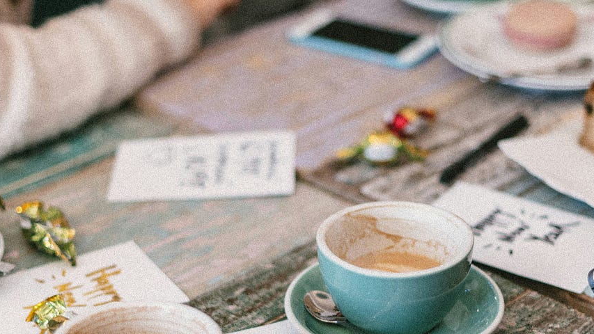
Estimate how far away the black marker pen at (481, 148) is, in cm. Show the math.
Edges: (439, 182), (527, 117)
True size across the view ≈ 13.9 cm
Size in the image = √((527 - 439)² + (182 - 117)²) = 109 px
Focal length ≈ 880 px
Depth = focal length · true size / size in the image = 880 · 13.9 / 109 = 112.2 cm
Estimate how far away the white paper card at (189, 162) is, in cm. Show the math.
Edges: (111, 172), (295, 162)
True size across the view ≈ 23.0 cm
Size in the image = √((295 - 111)² + (172 - 162)²) = 184 px
Depth = focal length · true size / size in the image = 880 · 23.0 / 184 = 110.0 cm
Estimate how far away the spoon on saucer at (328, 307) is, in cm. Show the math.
Edges: (313, 290), (338, 325)
True size across the view ≈ 3.7 cm
Size in the image = √((338 - 313)² + (325 - 290)²) = 43 px
Depth = focal length · true size / size in the image = 880 · 3.7 / 43 = 75.7 cm
